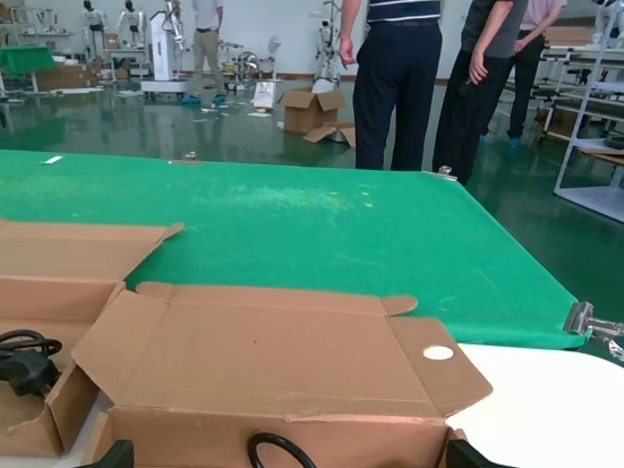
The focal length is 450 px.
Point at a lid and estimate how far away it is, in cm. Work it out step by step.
Location: (179, 348)
Edges: (80, 342), (471, 364)
Apparent size = √((471 − 80)² + (364 − 342)²) = 392 px
True size ≈ 31.7 cm
Distance from the camera = focal length × true size ÷ apparent size = 450 × 31.7 ÷ 392 = 36.4 cm
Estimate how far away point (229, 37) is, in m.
6.303
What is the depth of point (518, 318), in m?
0.478
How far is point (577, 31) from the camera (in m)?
3.759
